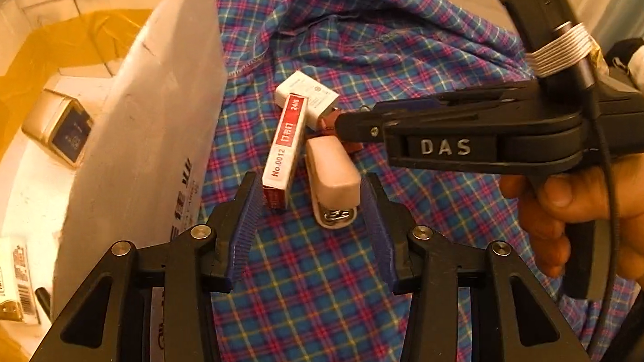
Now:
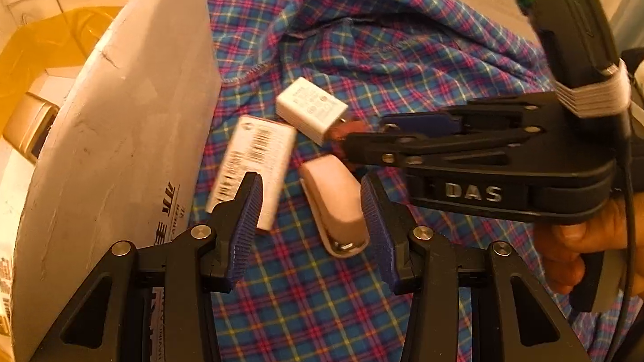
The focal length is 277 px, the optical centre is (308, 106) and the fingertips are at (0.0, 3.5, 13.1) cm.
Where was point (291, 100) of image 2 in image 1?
[288, 91]
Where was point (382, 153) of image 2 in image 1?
[369, 128]
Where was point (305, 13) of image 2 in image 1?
[294, 12]
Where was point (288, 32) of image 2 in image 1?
[279, 30]
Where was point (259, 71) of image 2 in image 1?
[253, 65]
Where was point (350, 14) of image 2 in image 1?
[334, 11]
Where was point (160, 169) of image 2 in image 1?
[181, 151]
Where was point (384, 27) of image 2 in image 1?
[367, 23]
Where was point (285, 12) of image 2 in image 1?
[275, 12]
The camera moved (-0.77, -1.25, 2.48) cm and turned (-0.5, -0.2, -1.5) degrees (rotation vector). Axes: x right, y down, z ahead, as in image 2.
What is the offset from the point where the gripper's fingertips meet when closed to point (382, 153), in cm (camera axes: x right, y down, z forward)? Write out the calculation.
Match in image 1: (369, 128)
Lens distortion: too large to triangulate
Estimated depth ≈ 13.9 cm
Right of the camera ≈ 3.8 cm
Down from the camera ≈ 2.5 cm
From the fingertips = (right, down, depth) - fingertips = (3.8, 2.5, 13.9) - (0.0, 3.5, 13.1) = (3.8, -1.0, 0.8) cm
Would closing now pinch that exact spot? maybe
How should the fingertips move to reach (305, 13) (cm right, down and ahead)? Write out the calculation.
Match in image 1: (294, 12)
Lens distortion: small
Without the rotation = (294, 12) rotated by (0.5, 0.2, 1.5) degrees = (297, 9)
Disparity in x = 297 - 305 = -8 px, too small to triangulate
Estimated depth ≈ 21.1 cm
Right of the camera ≈ -0.2 cm
Down from the camera ≈ -7.4 cm
From the fingertips = (right, down, depth) - fingertips = (-0.2, -7.4, 21.1) - (0.0, 3.5, 13.1) = (-0.2, -10.9, 8.0) cm
Would closing now pinch that exact spot? no
